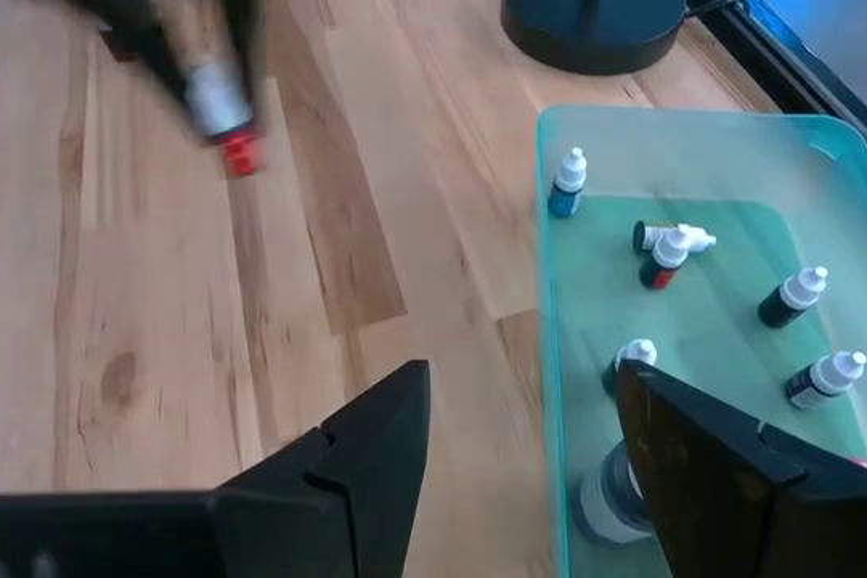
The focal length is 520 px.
How wide does the bottle at pixel [827, 378] measure (m)? Format: JSON
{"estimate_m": 0.019}

Where along the depth axis is the bottle at pixel [827, 378], counting from the camera (m)? Format: JSON
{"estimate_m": 0.252}

Determine the length of the bottle at pixel [827, 378]. Use m. Format: JSON
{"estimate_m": 0.045}

